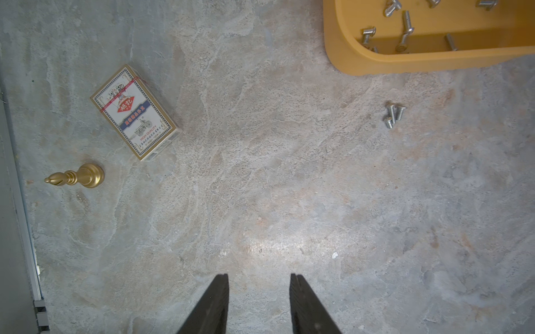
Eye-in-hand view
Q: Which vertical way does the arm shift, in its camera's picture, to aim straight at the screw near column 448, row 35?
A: Up
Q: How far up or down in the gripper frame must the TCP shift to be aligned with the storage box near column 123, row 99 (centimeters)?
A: Up 6.2 cm
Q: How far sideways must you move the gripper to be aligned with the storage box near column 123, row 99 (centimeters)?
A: Left 15.7 cm
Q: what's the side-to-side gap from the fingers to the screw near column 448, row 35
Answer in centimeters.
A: Right 21.7 cm
